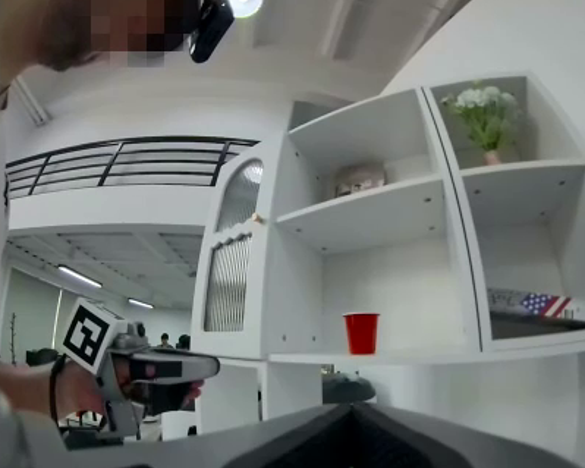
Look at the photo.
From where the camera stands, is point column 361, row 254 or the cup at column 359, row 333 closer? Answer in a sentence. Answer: Looking at point column 361, row 254 and the cup at column 359, row 333, the camera sits closer to the cup at column 359, row 333.
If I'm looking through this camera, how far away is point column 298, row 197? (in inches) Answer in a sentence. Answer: From the viewpoint of this photo, point column 298, row 197 is 27 in away.
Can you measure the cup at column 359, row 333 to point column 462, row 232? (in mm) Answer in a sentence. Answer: The distance from the cup at column 359, row 333 to point column 462, row 232 is 258 mm.
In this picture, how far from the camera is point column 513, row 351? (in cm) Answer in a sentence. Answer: The camera sees point column 513, row 351 at a depth of 17 cm.
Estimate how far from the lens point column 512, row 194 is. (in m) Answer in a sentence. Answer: In this image, the depth of point column 512, row 194 is roughly 0.32 m.
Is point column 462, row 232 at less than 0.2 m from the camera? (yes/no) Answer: no
